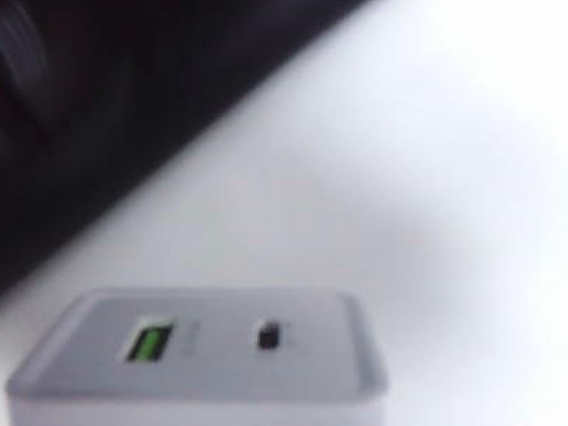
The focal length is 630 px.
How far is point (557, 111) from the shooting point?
0.438ft

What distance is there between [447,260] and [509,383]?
0.114ft

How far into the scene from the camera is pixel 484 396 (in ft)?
0.501

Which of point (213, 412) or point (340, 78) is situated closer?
point (213, 412)

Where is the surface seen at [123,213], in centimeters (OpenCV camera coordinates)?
(-3.6, 0.0, 14.2)

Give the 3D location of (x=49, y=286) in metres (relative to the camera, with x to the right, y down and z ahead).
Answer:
(-0.055, 0.017, 0.147)

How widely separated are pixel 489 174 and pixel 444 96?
0.020m

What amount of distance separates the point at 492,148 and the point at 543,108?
1.3 cm

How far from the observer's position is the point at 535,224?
0.141 m

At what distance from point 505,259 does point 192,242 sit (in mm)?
71

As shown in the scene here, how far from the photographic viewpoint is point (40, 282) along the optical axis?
0.146 m

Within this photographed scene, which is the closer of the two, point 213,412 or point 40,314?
point 213,412

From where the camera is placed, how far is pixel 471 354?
0.492ft

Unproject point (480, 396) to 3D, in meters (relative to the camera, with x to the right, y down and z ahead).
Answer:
(0.047, 0.044, 0.153)

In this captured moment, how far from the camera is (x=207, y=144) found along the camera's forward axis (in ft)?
0.454

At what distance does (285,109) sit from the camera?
0.445 ft

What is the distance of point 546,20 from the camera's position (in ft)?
0.420

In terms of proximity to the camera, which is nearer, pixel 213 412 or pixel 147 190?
pixel 213 412

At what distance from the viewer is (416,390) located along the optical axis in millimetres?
152
